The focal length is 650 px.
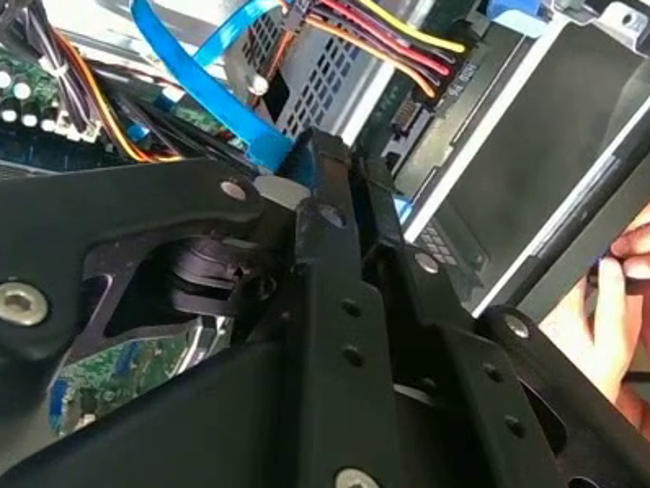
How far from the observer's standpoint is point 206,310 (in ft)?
0.358

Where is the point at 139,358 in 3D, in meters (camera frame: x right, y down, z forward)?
(-0.116, 0.072, 0.405)

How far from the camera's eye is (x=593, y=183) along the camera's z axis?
221 millimetres

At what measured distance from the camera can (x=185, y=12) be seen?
0.310 meters

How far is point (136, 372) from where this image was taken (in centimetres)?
41.1

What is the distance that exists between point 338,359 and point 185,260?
0.127 feet

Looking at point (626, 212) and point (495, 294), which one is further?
point (495, 294)

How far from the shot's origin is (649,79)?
209 mm

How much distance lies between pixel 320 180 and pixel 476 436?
6.4 centimetres

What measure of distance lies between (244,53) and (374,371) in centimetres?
22.8

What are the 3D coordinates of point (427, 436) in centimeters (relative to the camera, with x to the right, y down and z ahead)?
(1.3, 2.5, 8.7)

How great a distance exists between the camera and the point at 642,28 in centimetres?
19.5

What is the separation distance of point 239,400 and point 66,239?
1.17 inches

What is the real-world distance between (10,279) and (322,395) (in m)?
0.037

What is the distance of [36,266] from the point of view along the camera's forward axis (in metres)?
0.074

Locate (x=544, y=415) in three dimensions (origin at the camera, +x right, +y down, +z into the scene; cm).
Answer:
(3.6, 2.8, 10.8)

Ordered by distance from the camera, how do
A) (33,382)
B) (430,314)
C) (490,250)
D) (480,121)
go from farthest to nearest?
1. (490,250)
2. (480,121)
3. (430,314)
4. (33,382)

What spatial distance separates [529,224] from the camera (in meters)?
0.258

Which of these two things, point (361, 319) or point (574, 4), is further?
point (574, 4)

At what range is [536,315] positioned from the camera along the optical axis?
25.0cm

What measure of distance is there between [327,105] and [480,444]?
0.159 m

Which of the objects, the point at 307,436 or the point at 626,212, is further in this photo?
the point at 626,212

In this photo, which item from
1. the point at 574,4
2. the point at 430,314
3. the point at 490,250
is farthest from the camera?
the point at 490,250
